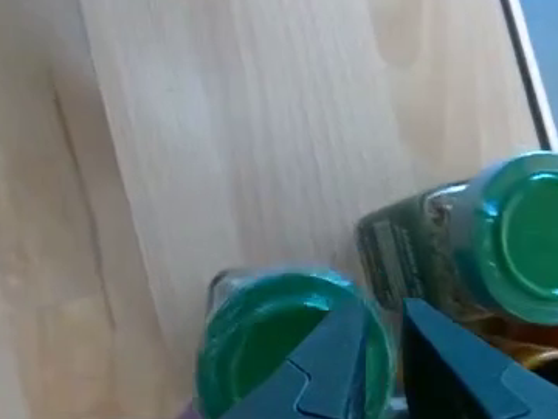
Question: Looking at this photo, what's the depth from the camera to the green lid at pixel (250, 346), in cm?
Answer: That's 10.9 cm.

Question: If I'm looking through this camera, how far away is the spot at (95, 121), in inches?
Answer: Looks like 10.3 in.

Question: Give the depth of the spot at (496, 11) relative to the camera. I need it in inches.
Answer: Approximately 9.6 in.

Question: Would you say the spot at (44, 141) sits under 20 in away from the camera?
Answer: Yes.

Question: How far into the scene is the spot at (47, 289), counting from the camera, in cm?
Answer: I'd estimate 24.9 cm.

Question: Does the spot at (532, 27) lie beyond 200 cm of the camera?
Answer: No.

